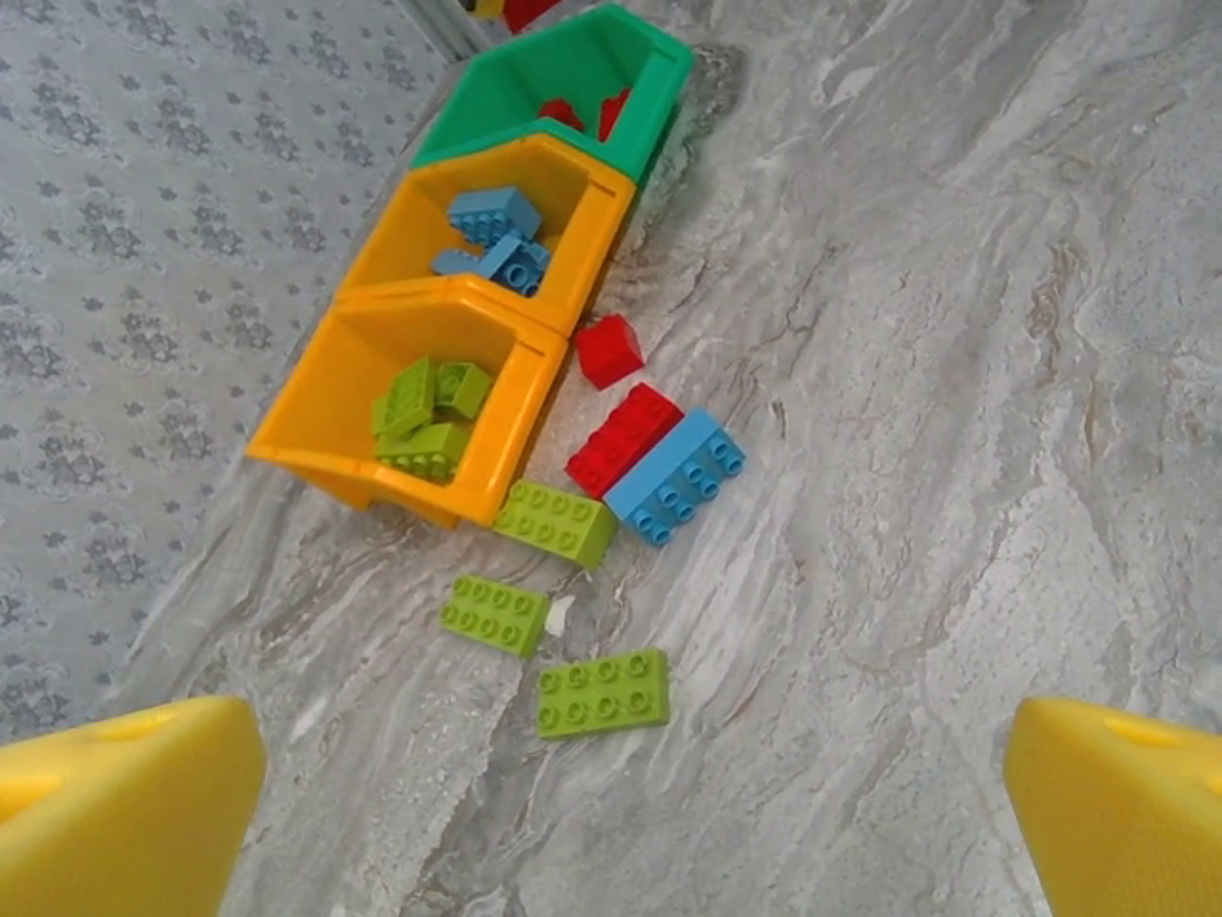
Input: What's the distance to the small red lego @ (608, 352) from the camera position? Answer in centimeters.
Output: about 42.6 cm
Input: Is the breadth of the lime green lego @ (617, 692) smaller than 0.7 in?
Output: no
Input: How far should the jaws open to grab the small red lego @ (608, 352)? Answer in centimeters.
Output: about 3.5 cm
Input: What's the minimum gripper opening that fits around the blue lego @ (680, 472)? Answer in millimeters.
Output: about 35 mm
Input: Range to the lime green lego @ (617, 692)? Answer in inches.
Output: about 13.0 in
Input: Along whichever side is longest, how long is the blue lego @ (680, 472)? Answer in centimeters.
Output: about 6.1 cm
